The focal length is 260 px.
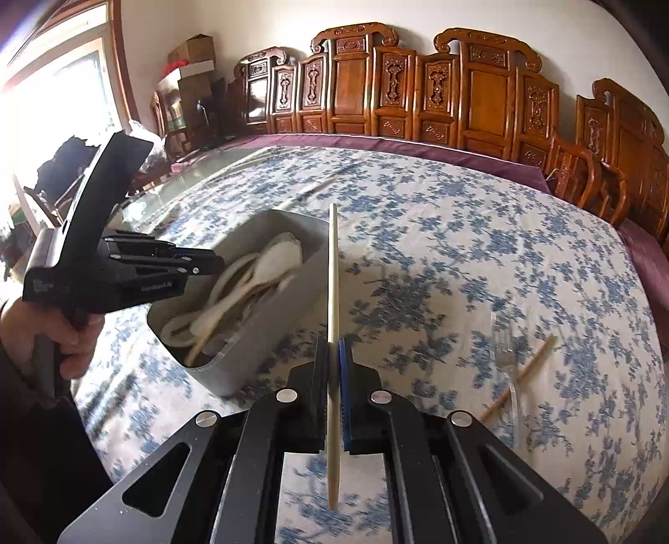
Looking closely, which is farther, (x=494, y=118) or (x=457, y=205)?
(x=494, y=118)

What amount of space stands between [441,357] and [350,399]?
16.4 centimetres

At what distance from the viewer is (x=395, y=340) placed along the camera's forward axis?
9.06 inches

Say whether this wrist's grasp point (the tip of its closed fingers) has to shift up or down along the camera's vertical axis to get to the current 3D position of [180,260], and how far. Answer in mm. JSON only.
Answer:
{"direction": "up", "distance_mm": 54}

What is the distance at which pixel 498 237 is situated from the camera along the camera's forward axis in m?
0.32

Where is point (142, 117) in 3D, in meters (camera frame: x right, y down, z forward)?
(-1.539, -1.329, 1.315)

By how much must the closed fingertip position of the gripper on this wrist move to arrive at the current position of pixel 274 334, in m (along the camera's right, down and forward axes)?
(-0.054, 0.010, 0.096)

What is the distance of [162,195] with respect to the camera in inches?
24.59

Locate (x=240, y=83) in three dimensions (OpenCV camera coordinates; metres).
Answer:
(-0.676, -1.454, 1.373)

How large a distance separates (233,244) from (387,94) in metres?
1.20

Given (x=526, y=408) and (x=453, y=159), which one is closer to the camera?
(x=526, y=408)

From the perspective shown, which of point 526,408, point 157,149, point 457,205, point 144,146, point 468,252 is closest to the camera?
point 144,146

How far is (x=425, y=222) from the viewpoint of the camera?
0.36 metres

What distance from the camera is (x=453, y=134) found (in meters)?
0.95

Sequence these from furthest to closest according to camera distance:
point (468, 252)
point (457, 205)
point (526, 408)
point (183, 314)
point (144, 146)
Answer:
point (457, 205), point (468, 252), point (183, 314), point (526, 408), point (144, 146)

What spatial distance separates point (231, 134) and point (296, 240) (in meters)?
1.81

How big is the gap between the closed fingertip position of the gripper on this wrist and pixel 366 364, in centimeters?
9.9

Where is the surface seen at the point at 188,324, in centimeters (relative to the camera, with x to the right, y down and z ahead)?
(-15.8, 4.6, 24.7)

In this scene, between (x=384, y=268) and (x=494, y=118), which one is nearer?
(x=384, y=268)

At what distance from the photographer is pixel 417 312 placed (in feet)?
0.82

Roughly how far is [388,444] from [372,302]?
0.20m

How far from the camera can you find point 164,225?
1.501 ft

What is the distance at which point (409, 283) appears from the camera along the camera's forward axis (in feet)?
0.92

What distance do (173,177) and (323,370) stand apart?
38.09 inches

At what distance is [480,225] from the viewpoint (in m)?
0.34

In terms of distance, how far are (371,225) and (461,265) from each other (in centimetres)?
14.1

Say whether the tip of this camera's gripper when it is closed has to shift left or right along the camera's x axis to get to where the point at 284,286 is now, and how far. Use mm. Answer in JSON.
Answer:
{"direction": "left", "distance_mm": 42}
